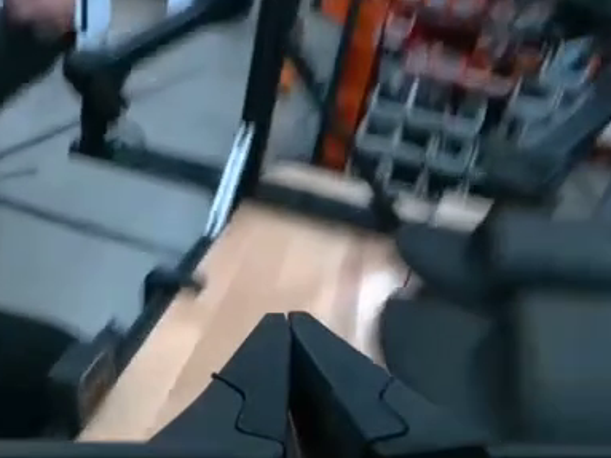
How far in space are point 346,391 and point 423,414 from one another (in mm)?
10

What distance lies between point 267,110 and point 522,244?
1.469 feet

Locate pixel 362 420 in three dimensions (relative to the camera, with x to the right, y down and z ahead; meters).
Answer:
(0.007, 0.023, 0.063)

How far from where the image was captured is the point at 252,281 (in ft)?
1.84

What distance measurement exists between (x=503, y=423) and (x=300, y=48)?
0.54 metres

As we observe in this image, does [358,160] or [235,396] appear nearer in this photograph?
[235,396]

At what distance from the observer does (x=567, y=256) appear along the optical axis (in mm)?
286

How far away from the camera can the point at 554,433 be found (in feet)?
0.65

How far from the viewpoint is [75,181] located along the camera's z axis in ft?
7.91

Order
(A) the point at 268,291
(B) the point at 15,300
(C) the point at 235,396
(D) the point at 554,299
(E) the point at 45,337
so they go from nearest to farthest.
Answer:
1. (C) the point at 235,396
2. (D) the point at 554,299
3. (A) the point at 268,291
4. (E) the point at 45,337
5. (B) the point at 15,300

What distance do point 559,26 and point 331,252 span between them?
12.93 inches

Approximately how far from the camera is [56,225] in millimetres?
2071

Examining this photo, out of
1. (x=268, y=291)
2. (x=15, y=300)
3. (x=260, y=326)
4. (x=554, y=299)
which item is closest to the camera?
(x=260, y=326)

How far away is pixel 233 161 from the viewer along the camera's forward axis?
2.204ft

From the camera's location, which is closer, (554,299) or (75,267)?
(554,299)

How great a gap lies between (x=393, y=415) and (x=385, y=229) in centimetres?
67.4

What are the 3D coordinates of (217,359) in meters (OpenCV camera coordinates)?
(-0.078, 0.115, 0.444)

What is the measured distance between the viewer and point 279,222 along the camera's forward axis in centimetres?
70.2

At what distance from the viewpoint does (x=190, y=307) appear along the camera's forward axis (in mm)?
499

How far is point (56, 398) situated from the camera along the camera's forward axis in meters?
0.33

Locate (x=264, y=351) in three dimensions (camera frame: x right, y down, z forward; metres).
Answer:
(-0.007, 0.020, 0.082)

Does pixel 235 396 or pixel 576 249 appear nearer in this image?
pixel 235 396
